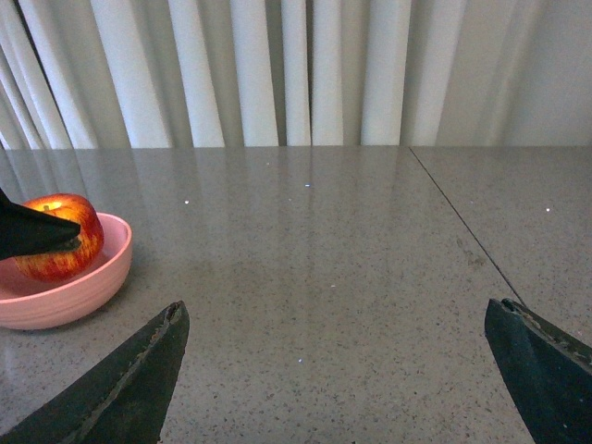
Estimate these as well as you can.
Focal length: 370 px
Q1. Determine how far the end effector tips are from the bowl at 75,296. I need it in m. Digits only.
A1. 0.236

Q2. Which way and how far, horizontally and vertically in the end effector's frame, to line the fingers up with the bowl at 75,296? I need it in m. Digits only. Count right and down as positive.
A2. [-0.168, 0.106]

